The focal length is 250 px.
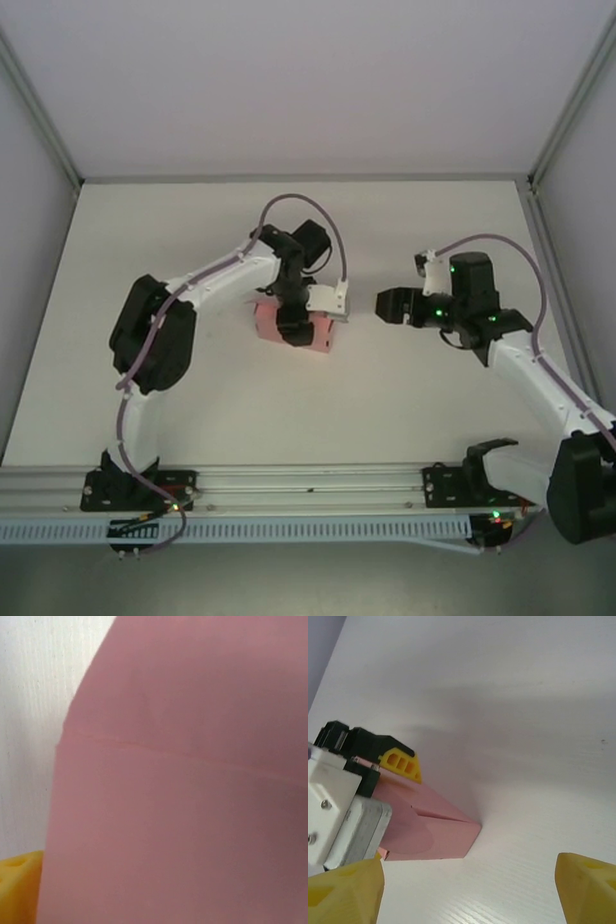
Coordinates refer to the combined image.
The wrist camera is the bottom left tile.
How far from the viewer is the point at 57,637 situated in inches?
4.83

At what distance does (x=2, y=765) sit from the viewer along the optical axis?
5.23 inches

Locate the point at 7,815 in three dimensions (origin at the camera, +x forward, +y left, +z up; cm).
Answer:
(13.9, 8.5, -2.7)

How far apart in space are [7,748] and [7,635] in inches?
2.26

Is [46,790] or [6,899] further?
[46,790]

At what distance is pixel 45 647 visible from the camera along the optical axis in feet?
0.403

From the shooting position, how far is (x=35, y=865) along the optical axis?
7.5cm

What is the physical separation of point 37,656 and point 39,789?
0.071 metres

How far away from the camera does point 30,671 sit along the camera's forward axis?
124 mm

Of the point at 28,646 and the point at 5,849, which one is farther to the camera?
the point at 5,849

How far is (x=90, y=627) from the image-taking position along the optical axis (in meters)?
0.124

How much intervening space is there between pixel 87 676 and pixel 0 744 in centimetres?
6.1

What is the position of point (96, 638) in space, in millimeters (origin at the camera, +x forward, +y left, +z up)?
(125, 29, 67)

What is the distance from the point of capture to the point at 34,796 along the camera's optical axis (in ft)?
0.456

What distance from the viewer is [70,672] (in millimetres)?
127

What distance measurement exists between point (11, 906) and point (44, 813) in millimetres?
84

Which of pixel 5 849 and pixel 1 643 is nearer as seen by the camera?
pixel 1 643
